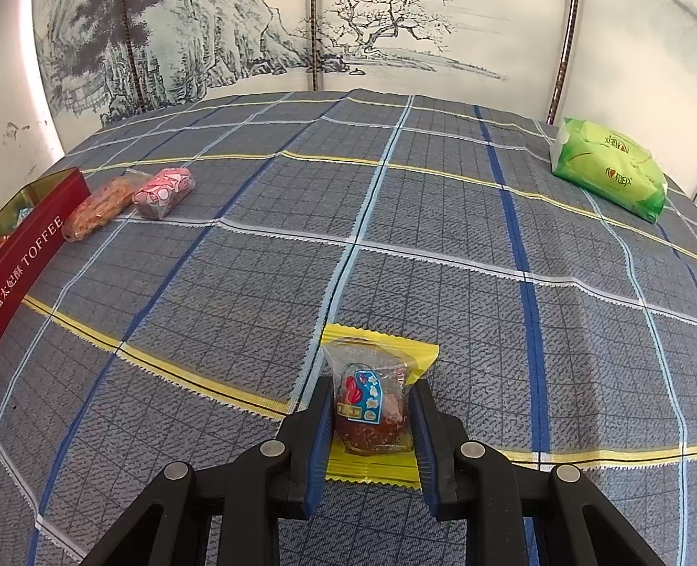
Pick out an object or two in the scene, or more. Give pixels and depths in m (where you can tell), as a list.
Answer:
- cloth (476, 264): 0.179 m
- long orange-red packet (98, 206)
- pink packet (164, 193): 0.219 m
- green pack (612, 169): 0.226 m

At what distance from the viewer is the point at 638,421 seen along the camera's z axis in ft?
0.33

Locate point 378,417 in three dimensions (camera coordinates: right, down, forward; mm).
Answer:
(10, 45, 101)

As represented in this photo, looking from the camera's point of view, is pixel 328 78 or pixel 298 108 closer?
pixel 298 108

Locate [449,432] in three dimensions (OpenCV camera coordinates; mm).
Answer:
(29, 44, 84)

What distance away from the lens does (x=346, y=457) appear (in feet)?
0.35

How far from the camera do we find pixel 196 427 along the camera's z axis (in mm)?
116

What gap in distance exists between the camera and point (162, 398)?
125 millimetres

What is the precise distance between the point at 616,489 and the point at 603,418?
0.04 m

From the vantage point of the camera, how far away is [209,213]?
0.23 m

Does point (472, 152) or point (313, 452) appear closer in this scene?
point (313, 452)

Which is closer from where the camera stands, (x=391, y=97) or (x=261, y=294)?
(x=261, y=294)

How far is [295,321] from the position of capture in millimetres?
154

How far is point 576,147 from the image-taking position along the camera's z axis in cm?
23.9

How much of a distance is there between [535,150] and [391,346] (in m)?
0.35

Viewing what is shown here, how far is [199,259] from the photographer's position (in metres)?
0.19

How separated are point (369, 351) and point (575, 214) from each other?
9.12 inches
